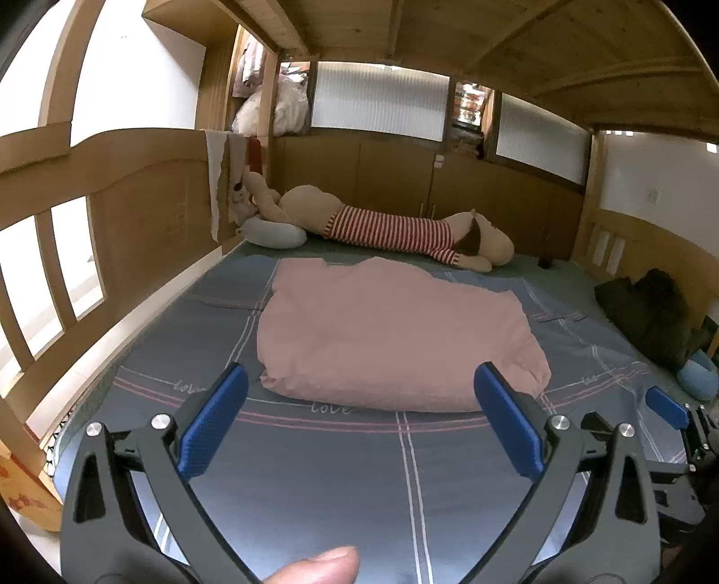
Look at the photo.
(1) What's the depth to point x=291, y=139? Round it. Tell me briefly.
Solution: Roughly 48 inches.
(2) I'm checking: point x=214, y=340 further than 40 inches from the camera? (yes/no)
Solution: No
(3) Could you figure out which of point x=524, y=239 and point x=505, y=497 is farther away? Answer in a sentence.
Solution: The more distant is point x=524, y=239.
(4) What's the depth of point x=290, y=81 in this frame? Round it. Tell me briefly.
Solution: Somewhere near 45 inches.
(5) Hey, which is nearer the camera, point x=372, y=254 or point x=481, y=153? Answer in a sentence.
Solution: It's point x=372, y=254.
